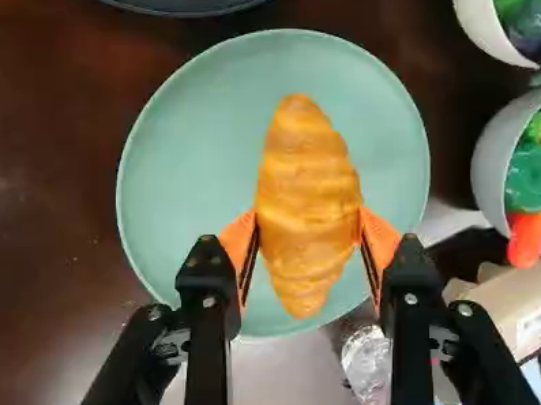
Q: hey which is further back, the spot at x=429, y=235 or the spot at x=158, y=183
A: The spot at x=429, y=235
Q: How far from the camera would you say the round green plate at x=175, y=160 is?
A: 9.7 inches
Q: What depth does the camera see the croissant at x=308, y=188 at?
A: 6.5 inches
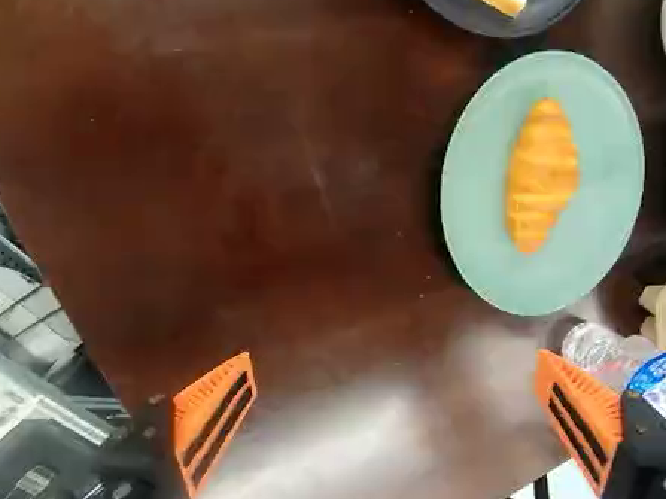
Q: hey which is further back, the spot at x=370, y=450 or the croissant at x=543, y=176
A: The spot at x=370, y=450
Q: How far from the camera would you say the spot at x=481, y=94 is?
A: 12.5 inches
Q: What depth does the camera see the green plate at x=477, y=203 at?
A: 13.5 inches
